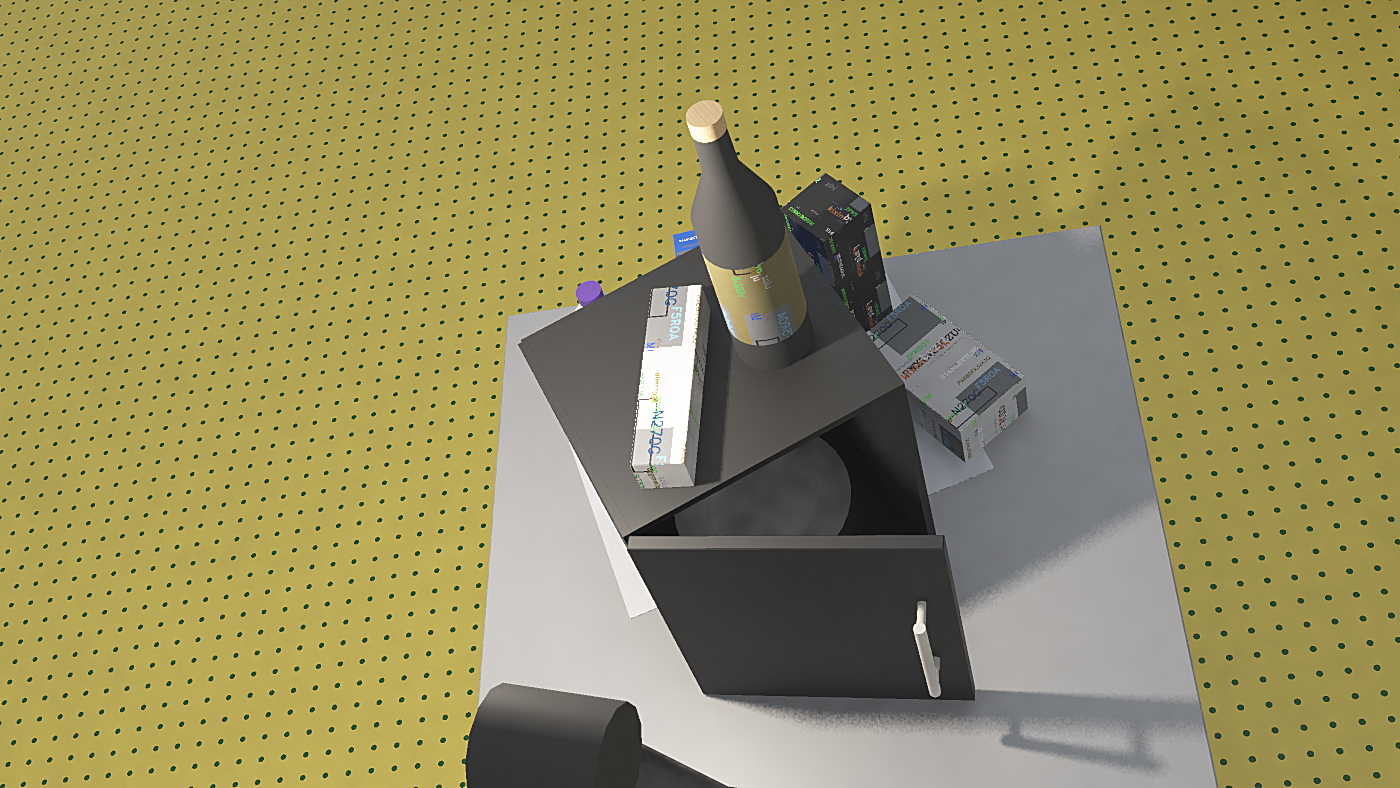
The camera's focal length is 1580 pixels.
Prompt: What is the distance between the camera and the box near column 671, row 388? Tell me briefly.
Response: The distance from the camera to the box near column 671, row 388 is 4.7 ft.

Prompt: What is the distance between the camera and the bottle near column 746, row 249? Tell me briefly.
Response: The distance from the camera to the bottle near column 746, row 249 is 4.4 ft.

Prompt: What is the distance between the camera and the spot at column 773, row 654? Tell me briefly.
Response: The distance from the camera to the spot at column 773, row 654 is 5.1 ft.

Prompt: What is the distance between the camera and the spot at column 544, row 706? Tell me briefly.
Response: The distance from the camera to the spot at column 544, row 706 is 3.2 ft.

